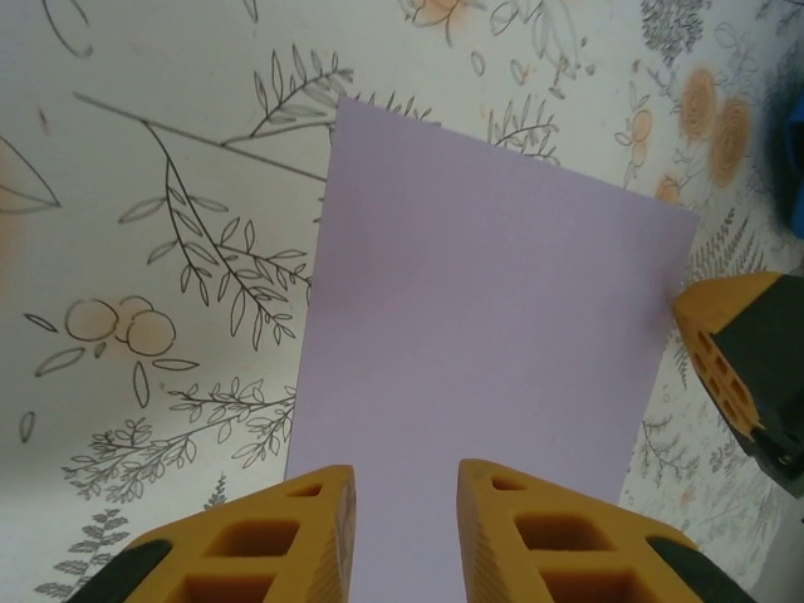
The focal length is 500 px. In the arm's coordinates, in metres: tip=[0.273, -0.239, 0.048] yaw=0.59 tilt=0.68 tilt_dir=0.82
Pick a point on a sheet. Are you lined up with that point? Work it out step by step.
Sheet: pixel (490, 315)
Where the gripper would land if lowered straight down: (308, 406)
Offset right in the image ≈ 0.064 m
Offset up in the image ≈ 0.010 m
Image right, in the arm's axes = (cos(yaw), sin(yaw)) = (cos(0.59), sin(0.59)) = (0.831, 0.556)
Image up, in the arm's axes = (-sin(yaw), cos(yaw)) = (-0.556, 0.831)
Move = offset right × image right + offset up × image up = 0.064 × (0.831, 0.556) + 0.010 × (-0.556, 0.831) = (0.048, 0.044) m
Target = tip + move = (0.273, -0.239) + (0.048, 0.044) = (0.321, -0.195) m
Distance to move = √(0.048² + 0.044²) = 0.065 m
Lined up (within 0.02 m)? 0.065 ≥ 0.02, so no
